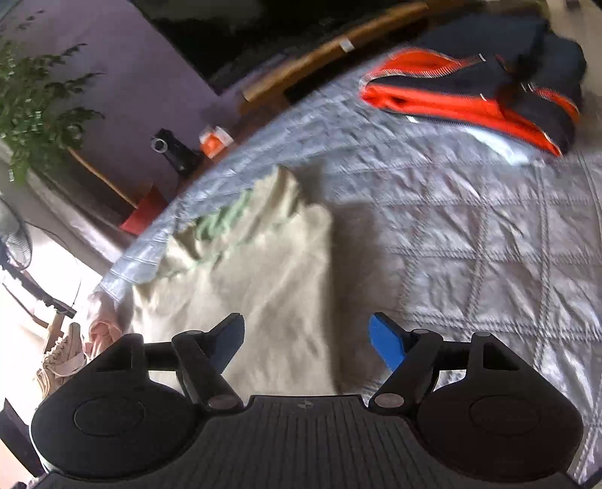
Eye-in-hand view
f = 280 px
In camera coordinates, point <491, 131> has a depth of 17 centimeters.
Between point <168, 120> and point <407, 111>, the one more in the foreground is point <407, 111>.
From the viewpoint of this photo, point <548, 273> is 13 centimeters away.
The real-world distance between point <548, 273> and point <168, 120> is approximately 148 centimeters.
From the viewpoint of this photo, point <477, 205> is 18 centimeters away.
Between point <477, 205> and point <520, 201>, the distance is 4 centimeters.
